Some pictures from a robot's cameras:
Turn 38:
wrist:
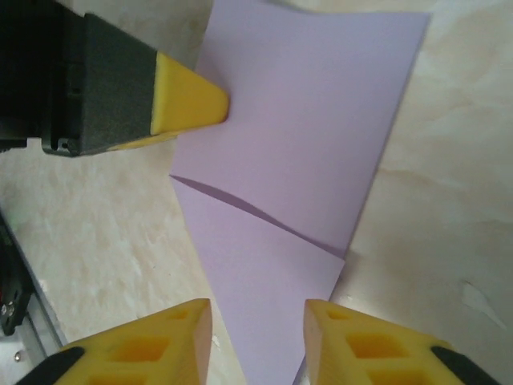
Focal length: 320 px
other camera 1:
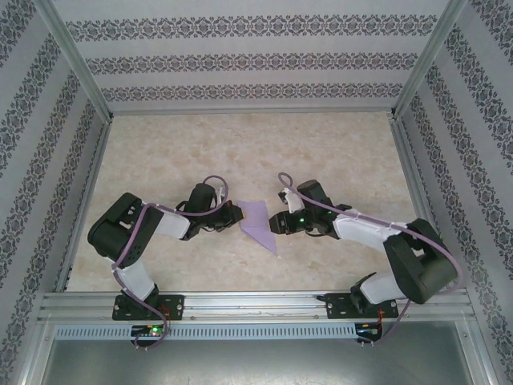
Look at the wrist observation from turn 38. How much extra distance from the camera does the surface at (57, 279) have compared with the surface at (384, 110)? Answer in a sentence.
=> How much farther the surface at (57, 279) is than the surface at (384, 110) from the camera: 164 mm.
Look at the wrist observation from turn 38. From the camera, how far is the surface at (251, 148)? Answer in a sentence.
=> The z-distance from the camera to the surface at (251, 148) is 166 mm.
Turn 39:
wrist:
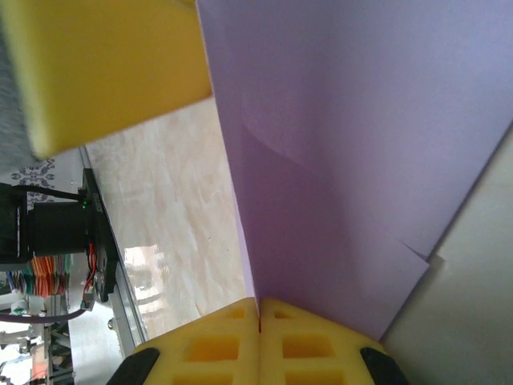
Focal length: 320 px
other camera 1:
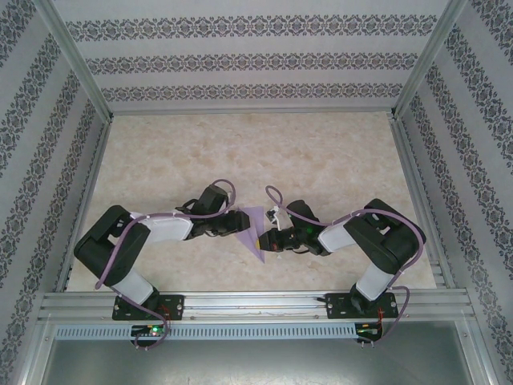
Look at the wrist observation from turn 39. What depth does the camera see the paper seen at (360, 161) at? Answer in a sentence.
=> The camera is separated from the paper seen at (360, 161) by 75 mm.
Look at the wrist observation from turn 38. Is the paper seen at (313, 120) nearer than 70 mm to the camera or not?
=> nope
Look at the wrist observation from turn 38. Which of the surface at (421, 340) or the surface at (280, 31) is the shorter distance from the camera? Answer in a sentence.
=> Of the surface at (280, 31) and the surface at (421, 340), the one nearer the lens is the surface at (421, 340).
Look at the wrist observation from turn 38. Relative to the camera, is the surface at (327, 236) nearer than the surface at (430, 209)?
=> nope
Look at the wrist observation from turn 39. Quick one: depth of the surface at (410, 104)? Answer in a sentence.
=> Along the camera's viewing axis, the surface at (410, 104) is 65 mm out.
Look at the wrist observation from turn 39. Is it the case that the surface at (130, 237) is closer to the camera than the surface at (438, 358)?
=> nope
